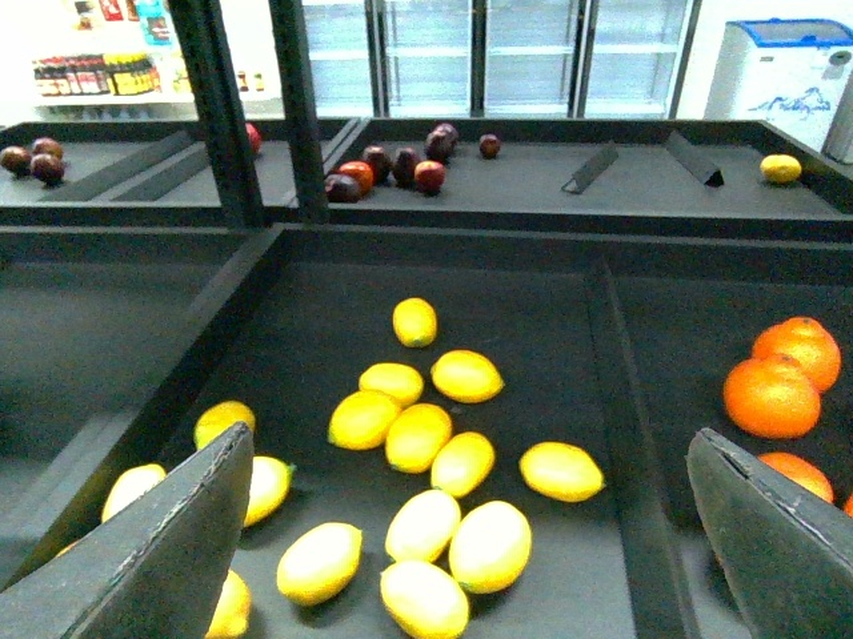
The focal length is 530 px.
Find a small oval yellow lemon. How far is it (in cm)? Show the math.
Position in the image: (421, 429)
Edge pixels: (395, 422), (438, 453)
Size in pixels = √((438 - 395)² + (453 - 422)²) = 53 px
True size ≈ 6.1 cm
Depth = focal length · true size / size in pixels = 530 · 6.1 / 53 = 61.0 cm
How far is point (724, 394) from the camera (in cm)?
63.0
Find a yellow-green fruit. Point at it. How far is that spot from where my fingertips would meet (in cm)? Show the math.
Where the fingertips would meet: pixel (468, 445), depth ≈ 10.0 cm
Yellow-green fruit: pixel (419, 611), depth ≈ 42.0 cm
Forward = object depth - fingertip depth = 42.0 - 10.0 = 32.0 cm
Right of the fingertips ≈ -1.4 cm
Down from the fingertips ≈ 20.5 cm
Distance = √(forward² + right² + down²) = √(32.0² + (-1.4)² + 20.5²) = 38.0 cm
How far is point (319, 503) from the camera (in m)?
0.562
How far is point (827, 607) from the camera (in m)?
0.070
